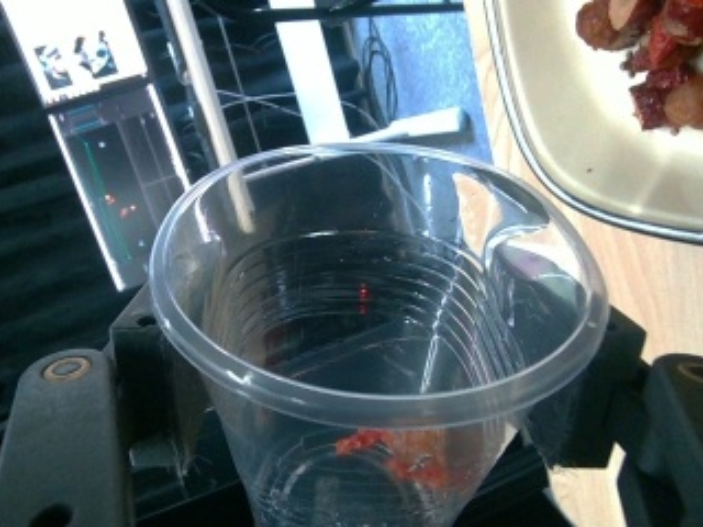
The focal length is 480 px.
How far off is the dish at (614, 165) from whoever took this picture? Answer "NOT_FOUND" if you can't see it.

Approximately 15.5 centimetres.

